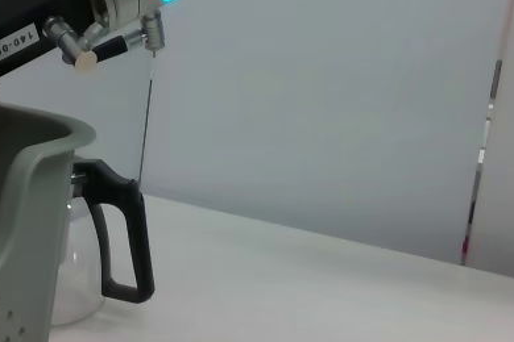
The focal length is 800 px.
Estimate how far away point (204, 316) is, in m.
0.642
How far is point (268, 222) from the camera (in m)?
0.923
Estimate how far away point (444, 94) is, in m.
0.898
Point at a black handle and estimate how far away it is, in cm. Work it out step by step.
Pixel: (104, 187)
Opposite edges: (104, 163), (135, 303)
Apparent size = sqrt((135 - 104)^2 + (303 - 163)^2) = 143 px
Physical size ≈ 11.0 cm
Distance = focal length * physical size / apparent size = 800 * 11.0 / 143 = 61.5 cm
